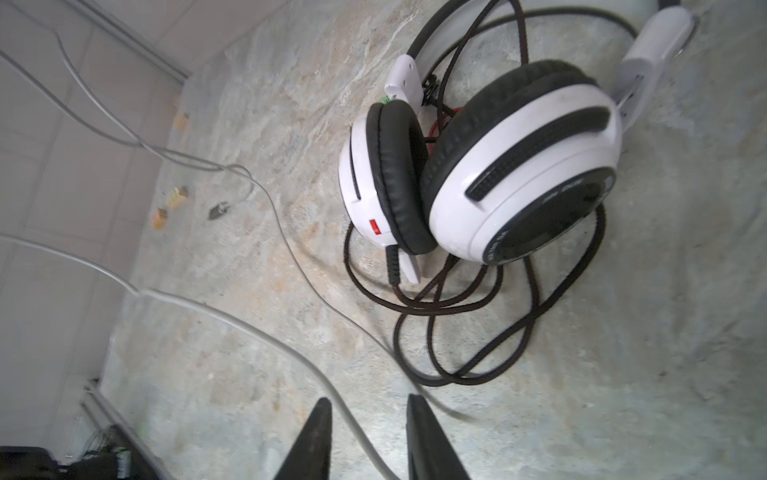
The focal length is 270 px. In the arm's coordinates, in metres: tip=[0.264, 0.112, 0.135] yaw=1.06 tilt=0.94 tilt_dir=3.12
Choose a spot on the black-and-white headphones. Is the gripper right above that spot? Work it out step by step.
Black-and-white headphones: pixel (515, 174)
Going straight down, the gripper lands at: (458, 382)
Gap right in the picture ≈ 0.058 m
Gap up in the picture ≈ 0.083 m
Picture right, in the arm's axes = (cos(yaw), sin(yaw)) = (cos(1.06), sin(1.06)) = (0.489, 0.872)
Picture up, in the arm's axes = (-sin(yaw), cos(yaw)) = (-0.872, 0.489)
Move = gap right * picture right + gap up * picture up = 0.058 * (0.489, 0.872) + 0.083 * (-0.872, 0.489) = (-0.044, 0.091) m
Goal = tip + move = (0.264, 0.112) + (-0.044, 0.091) = (0.220, 0.203) m
Distance to move = sqrt((-0.044)^2 + 0.091^2) = 0.101 m
Lined up (within 0.02 m)? 0.101 >= 0.02, so no
